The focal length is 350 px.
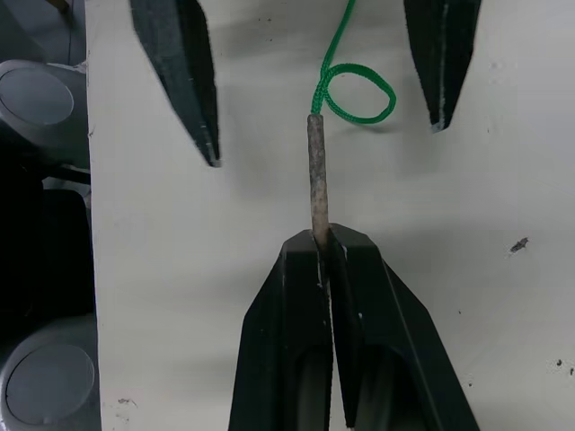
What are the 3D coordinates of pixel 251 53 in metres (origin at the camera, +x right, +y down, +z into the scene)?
(-0.015, -0.067, 0.148)

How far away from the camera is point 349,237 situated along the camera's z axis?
8.4 centimetres

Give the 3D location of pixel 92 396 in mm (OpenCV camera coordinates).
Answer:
(-139, 131, 247)

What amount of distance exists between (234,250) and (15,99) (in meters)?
0.280

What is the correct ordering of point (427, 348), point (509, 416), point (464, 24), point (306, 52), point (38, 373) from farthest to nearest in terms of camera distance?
point (38, 373), point (306, 52), point (509, 416), point (464, 24), point (427, 348)

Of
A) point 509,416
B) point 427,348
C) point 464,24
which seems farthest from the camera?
point 509,416

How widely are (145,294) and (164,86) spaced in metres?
0.083

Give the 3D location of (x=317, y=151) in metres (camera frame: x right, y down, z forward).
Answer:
(0.008, -0.017, 0.097)

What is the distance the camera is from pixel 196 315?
133 millimetres

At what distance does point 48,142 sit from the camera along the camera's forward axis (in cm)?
30.7

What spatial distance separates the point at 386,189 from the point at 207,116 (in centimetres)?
7.3

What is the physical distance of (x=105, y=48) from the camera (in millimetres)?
162

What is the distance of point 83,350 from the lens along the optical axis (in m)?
0.256

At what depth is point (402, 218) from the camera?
13.0cm

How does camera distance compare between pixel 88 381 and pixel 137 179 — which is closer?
pixel 137 179

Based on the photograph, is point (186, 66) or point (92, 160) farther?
point (92, 160)

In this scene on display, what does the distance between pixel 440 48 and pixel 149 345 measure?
136mm

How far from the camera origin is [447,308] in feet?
0.404

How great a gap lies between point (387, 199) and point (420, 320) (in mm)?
72

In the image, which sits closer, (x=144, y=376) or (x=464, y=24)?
(x=464, y=24)

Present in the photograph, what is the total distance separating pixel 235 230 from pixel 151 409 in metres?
0.073

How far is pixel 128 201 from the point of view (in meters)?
0.146

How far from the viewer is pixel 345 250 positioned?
0.076m
